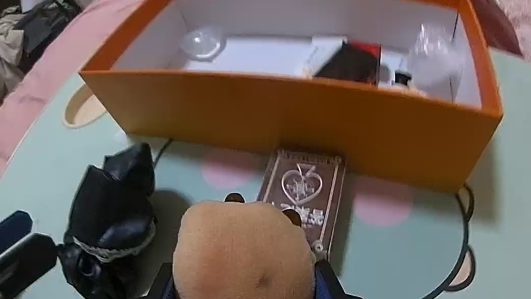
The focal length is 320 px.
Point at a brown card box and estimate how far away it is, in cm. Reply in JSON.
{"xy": [302, 181], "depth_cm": 15.5}
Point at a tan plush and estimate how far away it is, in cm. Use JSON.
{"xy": [243, 262], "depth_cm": 10.3}
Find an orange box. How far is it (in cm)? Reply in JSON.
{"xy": [243, 100], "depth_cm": 14.8}
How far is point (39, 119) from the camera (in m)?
0.290
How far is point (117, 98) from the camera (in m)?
0.189
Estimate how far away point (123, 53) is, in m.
0.216
